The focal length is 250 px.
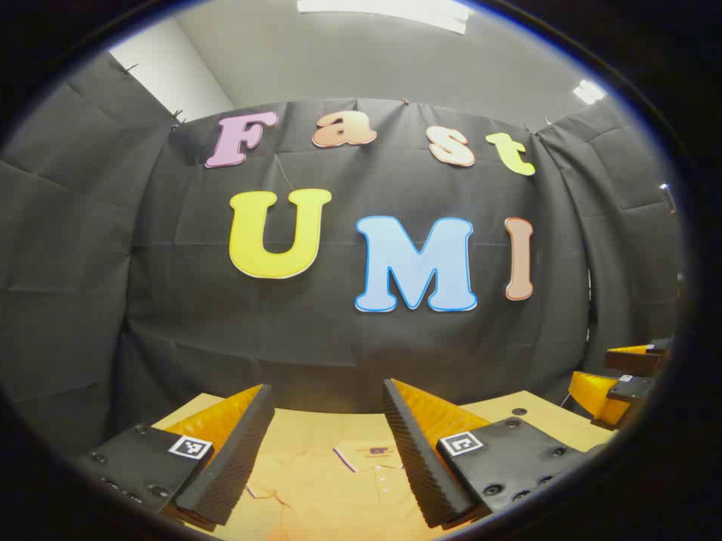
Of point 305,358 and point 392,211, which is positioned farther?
point 392,211

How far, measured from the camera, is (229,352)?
0.662 meters

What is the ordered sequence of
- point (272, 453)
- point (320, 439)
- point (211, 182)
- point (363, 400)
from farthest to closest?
point (211, 182) > point (363, 400) > point (320, 439) > point (272, 453)

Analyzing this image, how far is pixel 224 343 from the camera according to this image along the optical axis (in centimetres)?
66.5

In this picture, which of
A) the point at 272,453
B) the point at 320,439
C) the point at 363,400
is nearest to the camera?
the point at 272,453

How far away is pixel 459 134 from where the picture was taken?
84.6cm

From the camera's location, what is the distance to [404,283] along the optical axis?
2.361ft

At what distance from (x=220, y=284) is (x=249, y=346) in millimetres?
253

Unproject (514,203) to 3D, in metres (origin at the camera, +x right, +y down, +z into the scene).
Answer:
(0.652, -0.317, 0.825)

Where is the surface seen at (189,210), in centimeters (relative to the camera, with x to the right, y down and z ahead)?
(-65.9, -28.0, 74.1)

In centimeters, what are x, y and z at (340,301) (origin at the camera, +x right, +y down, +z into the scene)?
(-6.1, 10.6, 71.2)

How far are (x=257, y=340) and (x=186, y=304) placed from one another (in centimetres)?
30.7

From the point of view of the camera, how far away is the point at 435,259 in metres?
0.740

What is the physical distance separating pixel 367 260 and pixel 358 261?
0.092ft

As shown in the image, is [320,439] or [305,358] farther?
[305,358]

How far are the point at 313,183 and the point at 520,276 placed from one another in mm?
856

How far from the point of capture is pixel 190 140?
2.686 feet

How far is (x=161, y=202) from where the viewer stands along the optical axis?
73.6 centimetres

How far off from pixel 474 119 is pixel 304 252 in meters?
1.112

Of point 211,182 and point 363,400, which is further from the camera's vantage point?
point 211,182

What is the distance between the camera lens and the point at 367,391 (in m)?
0.667

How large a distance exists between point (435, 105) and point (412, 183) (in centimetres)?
59.6

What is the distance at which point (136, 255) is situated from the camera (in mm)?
673
